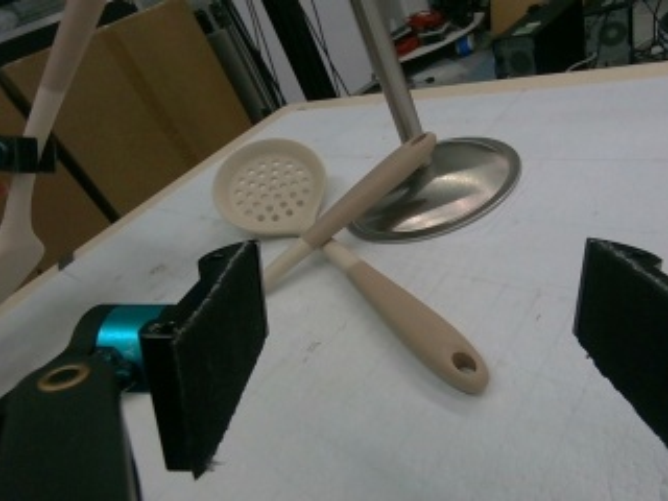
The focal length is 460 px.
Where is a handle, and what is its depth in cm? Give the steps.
Location: (426, 332)
Edges: (393, 329), (419, 299)
Apparent span = sqrt((419 - 393)^2 + (329 - 299)^2) = 40 px
Physical span: about 2.1 cm
Distance = focal length * physical span / apparent span = 460 * 2.1 / 40 = 24.1 cm
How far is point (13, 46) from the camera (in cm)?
171.5
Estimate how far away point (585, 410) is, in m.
0.180
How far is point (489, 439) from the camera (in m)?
0.185
